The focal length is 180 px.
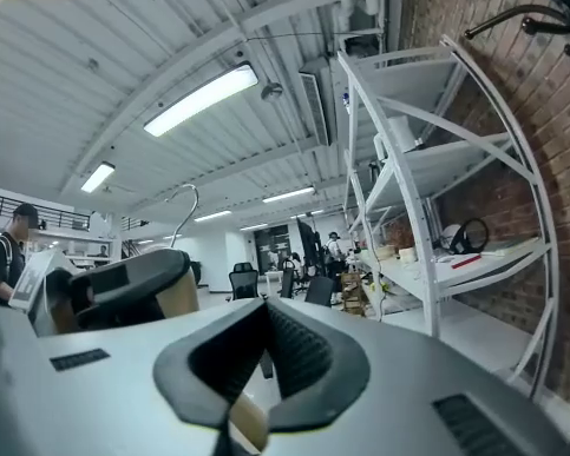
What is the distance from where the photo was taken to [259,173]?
11.685 ft

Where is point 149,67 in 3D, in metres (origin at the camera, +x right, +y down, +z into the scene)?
(-1.202, -1.452, 0.962)

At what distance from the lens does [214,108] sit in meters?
1.72

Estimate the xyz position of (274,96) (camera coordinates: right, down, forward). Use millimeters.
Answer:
(-69, -1151, 1317)

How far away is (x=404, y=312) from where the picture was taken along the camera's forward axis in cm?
126.4

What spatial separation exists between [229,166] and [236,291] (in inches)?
90.21

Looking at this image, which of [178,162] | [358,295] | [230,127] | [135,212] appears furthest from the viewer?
[135,212]

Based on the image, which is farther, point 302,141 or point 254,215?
point 254,215

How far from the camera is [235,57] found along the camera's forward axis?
1.15 metres

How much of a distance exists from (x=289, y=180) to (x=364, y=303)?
3.00 meters

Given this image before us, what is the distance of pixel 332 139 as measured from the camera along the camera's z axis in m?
2.34

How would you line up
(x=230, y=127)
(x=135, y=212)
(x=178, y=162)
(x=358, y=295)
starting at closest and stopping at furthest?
(x=230, y=127)
(x=178, y=162)
(x=358, y=295)
(x=135, y=212)

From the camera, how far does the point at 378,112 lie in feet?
1.73

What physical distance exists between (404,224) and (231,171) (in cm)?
282.4

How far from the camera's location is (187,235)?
13.605ft

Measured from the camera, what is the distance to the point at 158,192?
3.50 metres

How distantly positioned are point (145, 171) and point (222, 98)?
239.2 cm

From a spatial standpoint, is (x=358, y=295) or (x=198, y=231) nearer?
(x=358, y=295)

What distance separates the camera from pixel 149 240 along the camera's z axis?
12.311 ft

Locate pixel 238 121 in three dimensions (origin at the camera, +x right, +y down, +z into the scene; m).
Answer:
(-0.579, -1.383, 2.028)

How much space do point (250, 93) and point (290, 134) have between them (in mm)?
998

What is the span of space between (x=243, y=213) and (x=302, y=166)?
6.046 feet

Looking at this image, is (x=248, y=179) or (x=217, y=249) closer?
(x=248, y=179)
